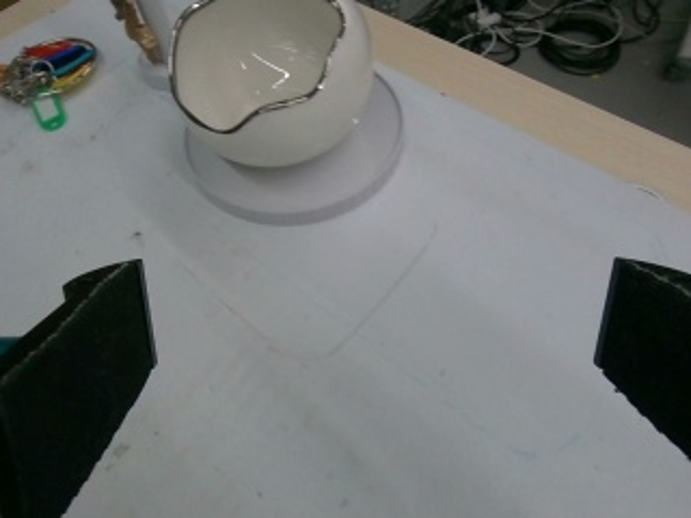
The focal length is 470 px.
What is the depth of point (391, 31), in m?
0.452
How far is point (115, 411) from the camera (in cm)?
7.8
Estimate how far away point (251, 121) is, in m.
0.266
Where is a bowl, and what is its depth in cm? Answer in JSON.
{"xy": [271, 74], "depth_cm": 35.6}
